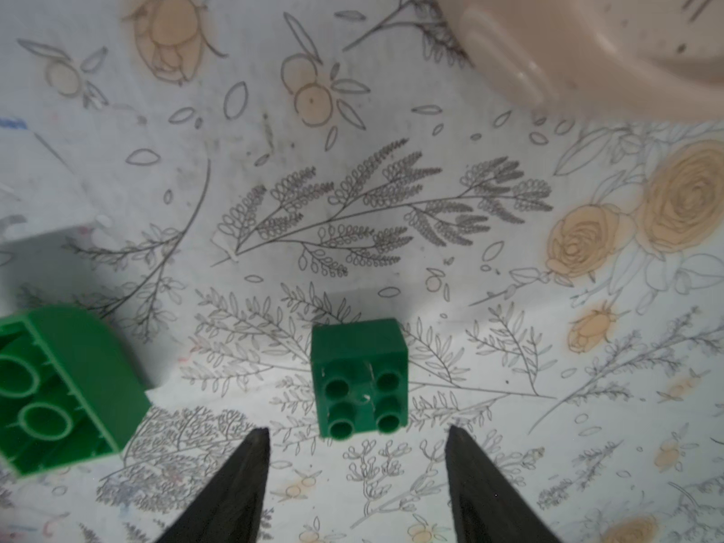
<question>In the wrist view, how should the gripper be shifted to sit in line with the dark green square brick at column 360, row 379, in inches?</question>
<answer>Right 0.0 inches / up 0.6 inches</answer>
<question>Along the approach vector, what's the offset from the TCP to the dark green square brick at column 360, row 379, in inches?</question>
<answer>Approx. 0.4 inches</answer>
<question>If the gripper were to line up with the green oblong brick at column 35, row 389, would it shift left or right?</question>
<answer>Left</answer>
